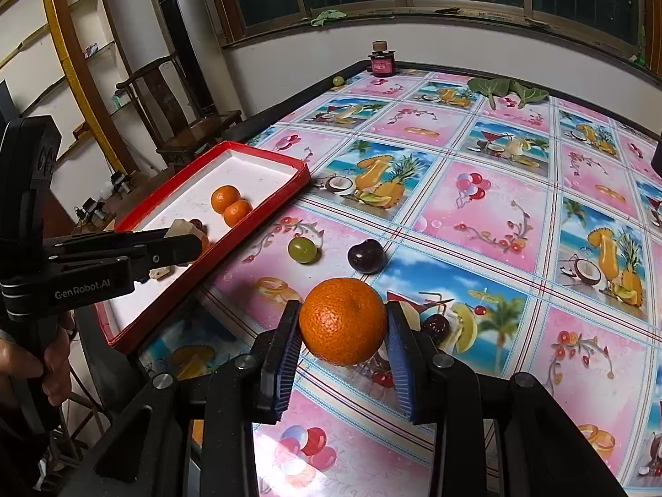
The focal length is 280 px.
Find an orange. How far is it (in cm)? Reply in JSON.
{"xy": [343, 322], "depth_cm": 9.7}
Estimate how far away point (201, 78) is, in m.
1.517
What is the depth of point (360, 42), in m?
1.264
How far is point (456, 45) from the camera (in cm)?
101.8
